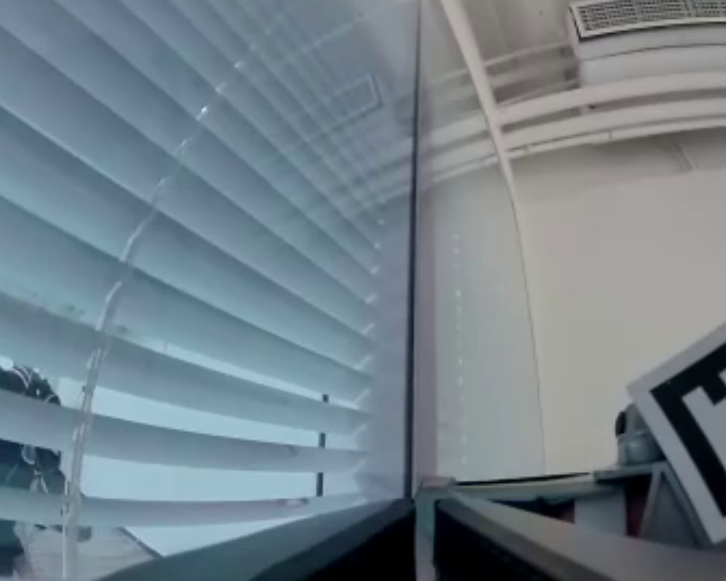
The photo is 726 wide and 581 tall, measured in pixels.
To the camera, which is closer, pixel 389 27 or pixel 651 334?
pixel 389 27

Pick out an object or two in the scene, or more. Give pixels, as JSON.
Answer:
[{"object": "thin cord", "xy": [415, 207]}]

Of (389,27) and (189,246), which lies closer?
(189,246)

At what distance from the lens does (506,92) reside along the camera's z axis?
1.70 meters

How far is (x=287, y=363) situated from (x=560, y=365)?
1.41 metres

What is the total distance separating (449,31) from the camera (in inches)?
31.62

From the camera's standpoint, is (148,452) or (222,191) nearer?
(148,452)

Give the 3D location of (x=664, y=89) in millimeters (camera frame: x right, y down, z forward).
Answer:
(1374, -1025, 1058)

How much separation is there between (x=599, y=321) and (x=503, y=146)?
0.97m

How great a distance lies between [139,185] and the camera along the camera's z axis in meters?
0.11

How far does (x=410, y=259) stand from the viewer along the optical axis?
0.783 feet

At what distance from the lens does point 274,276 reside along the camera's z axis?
0.16 m

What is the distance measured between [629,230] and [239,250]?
72.63 inches

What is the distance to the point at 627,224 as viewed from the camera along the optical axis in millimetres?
1349

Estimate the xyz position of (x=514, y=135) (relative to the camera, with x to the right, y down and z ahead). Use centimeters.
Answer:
(73.8, -80.6, 148.2)

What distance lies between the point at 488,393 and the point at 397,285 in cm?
33.2

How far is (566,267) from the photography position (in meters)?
1.41

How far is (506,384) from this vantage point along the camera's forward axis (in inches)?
23.03
